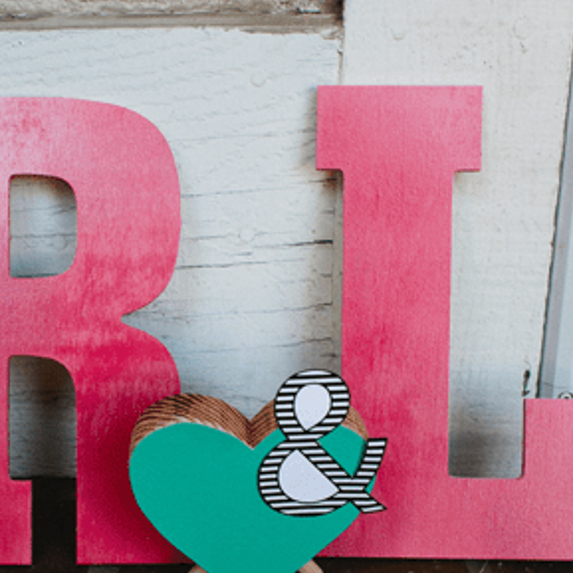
Prompt: How far do you reckon the striped ampersand located at (x=308, y=458) is from the spot at (x=351, y=24)?
Response: As the crow flies, the striped ampersand located at (x=308, y=458) to the spot at (x=351, y=24) is 11.6 inches.

Prompt: Any idea how far the green heart cutout located at (x=230, y=502) is from the pink painted wood letter located at (x=417, y=347)?
Response: The vector from the green heart cutout located at (x=230, y=502) to the pink painted wood letter located at (x=417, y=347) has a length of 6.6 inches.

Prompt: Estimate depth: the green heart cutout located at (x=230, y=502).
Response: The camera is separated from the green heart cutout located at (x=230, y=502) by 20.7 inches.

